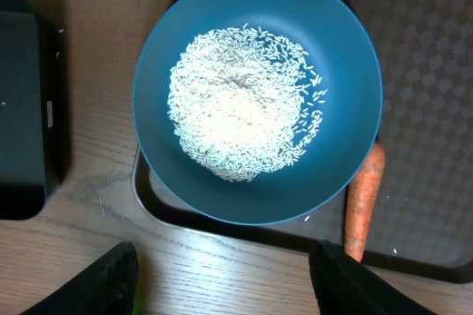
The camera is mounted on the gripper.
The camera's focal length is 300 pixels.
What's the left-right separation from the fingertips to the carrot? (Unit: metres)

right 0.133

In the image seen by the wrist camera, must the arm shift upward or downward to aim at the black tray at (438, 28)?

up

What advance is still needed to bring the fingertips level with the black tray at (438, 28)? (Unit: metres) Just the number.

0.231

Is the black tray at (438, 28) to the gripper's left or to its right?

right

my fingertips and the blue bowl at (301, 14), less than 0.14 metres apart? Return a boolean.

false

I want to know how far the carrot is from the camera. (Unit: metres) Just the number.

0.280

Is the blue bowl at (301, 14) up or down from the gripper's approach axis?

up

